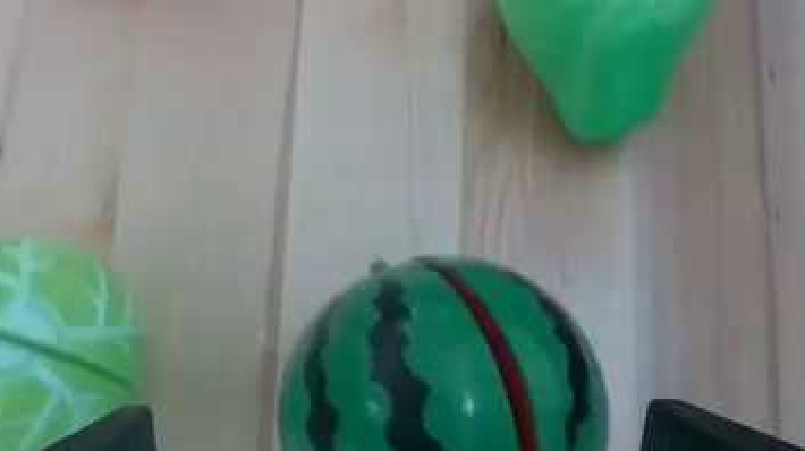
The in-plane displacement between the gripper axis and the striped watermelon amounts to 0.007m right and 0.000m up.
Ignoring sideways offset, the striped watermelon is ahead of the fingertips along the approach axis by 0.010m.
